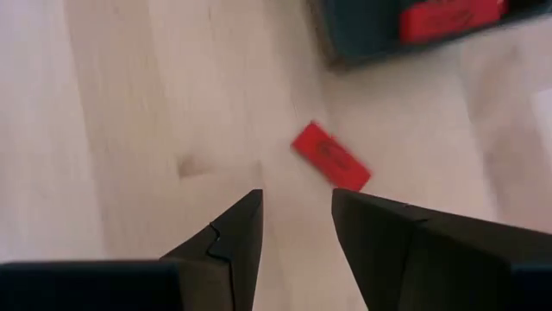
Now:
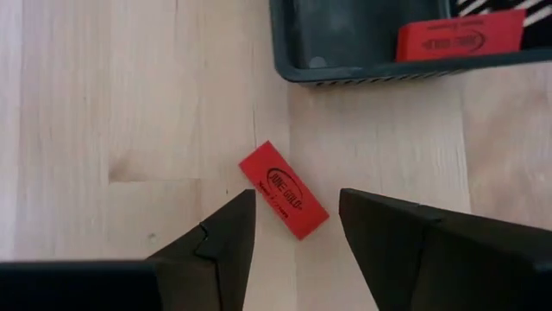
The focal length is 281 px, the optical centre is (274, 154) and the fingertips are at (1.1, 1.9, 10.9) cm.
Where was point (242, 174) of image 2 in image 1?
[296, 151]
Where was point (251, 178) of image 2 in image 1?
[303, 154]
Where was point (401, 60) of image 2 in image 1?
[405, 37]
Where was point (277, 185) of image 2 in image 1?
[326, 155]
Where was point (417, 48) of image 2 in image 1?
[417, 27]
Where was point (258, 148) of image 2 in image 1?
[305, 127]
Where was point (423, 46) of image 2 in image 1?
[422, 24]
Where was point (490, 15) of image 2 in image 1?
out of view
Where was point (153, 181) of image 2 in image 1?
[219, 170]
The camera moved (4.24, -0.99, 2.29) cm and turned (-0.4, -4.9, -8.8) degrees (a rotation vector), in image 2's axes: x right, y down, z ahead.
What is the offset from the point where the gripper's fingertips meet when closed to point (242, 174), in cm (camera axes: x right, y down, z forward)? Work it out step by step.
Same point in image 1: (296, 151)
Lens distortion: small
Without the rotation = (296, 151) rotated by (0.4, 4.9, 8.8) degrees = (321, 154)
Disparity in x = 321 - 242 = 79 px
Pixels from centre = 321 - 274 = 47 px
Depth = (focal length × move right - pixels from centre × move ahead) / disparity = (281 × 4.24 - 47 × 2.29) / 79 = (1191.44 - 107.63) / 79 = 1083.81 / 79 = 13.7 cm
Right of the camera = (x - centre x) × depth / focal length = (242 - 274) × 13.7 / 281 = -1.6 cm
Down from the camera = (y - centre y) × depth / focal length = (174 - 154) × 13.7 / 281 = 1.0 cm
Offset = (right, down, depth) - fingertips = (-1.6, 1.0, 13.7) - (1.1, 1.9, 10.9) = (-2.7, -0.9, 2.8) cm
Between the fingers? no
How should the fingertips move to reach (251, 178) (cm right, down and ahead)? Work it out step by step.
Same point in image 1: (303, 154)
Lens distortion: small
Without the rotation = (303, 154) rotated by (0.4, 4.9, 8.8) degrees = (327, 158)
Disparity in x = 327 - 251 = 76 px
Pixels from centre = 327 - 274 = 53 px
Depth = (focal length × move right - pixels from centre × move ahead) / disparity = (281 × 4.24 - 53 × 2.29) / 76 = (1191.44 - 121.37) / 76 = 1070.07 / 76 = 14.1 cm
Right of the camera = (x - centre x) × depth / focal length = (251 - 274) × 14.1 / 281 = -1.2 cm
Down from the camera = (y - centre y) × depth / focal length = (178 - 154) × 14.1 / 281 = 1.2 cm
Offset = (right, down, depth) - fingertips = (-1.2, 1.2, 14.1) - (1.1, 1.9, 10.9) = (-2.3, -0.7, 3.2) cm
Between the fingers? no
